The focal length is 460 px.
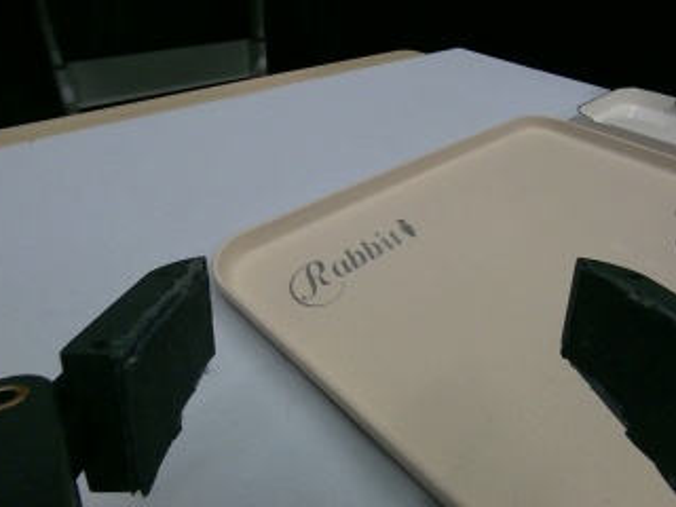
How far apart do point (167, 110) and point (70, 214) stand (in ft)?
0.643

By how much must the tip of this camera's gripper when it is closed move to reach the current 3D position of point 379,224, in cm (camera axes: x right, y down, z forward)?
(1.5, -2.6, 18.9)

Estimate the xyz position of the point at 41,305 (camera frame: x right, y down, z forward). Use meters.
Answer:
(-0.156, 0.027, 0.243)

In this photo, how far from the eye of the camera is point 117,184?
0.348 m

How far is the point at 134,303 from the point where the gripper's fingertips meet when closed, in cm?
5.9

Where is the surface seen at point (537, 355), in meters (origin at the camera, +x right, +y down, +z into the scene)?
(0.096, 0.049, 0.217)

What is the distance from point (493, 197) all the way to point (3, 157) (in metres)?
0.390

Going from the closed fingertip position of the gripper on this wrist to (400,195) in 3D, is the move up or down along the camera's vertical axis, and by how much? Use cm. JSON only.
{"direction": "up", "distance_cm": 5.0}

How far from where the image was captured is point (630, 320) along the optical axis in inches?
3.15

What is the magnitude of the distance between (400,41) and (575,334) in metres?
1.536

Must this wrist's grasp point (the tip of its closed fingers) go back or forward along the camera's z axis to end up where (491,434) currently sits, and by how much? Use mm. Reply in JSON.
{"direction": "forward", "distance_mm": 71}

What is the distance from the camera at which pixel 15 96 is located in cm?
138.3

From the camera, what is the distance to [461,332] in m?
0.228

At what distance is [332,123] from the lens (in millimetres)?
455

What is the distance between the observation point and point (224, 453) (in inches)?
7.25

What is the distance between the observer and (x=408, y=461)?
0.170 m

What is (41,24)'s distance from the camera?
141.5 cm

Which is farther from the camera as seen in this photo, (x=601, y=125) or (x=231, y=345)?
(x=601, y=125)

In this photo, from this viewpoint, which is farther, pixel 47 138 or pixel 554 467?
pixel 47 138

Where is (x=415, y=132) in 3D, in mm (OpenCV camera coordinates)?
(75, -118, 443)

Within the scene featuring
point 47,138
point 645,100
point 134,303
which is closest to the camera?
point 134,303

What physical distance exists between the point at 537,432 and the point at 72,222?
11.81 inches

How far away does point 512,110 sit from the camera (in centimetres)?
50.2

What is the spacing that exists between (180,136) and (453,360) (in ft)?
1.062

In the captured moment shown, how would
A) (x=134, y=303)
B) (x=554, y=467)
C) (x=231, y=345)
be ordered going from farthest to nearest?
(x=231, y=345), (x=554, y=467), (x=134, y=303)

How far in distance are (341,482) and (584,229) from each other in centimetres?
23.9

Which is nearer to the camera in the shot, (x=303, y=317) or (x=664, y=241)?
(x=303, y=317)
